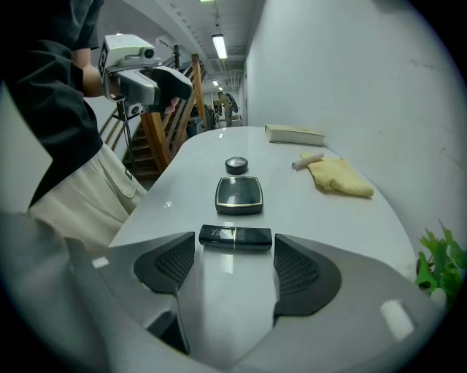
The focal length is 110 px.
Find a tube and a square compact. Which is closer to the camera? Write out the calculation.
Tube: at (236, 238), depth ~ 10.4 cm
Square compact: at (238, 194), depth ~ 15.3 cm
Compare the depths: 10.4 < 15.3
Closer to the camera: tube
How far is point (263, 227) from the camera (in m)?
0.13
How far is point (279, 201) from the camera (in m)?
0.17
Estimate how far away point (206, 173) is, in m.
0.24
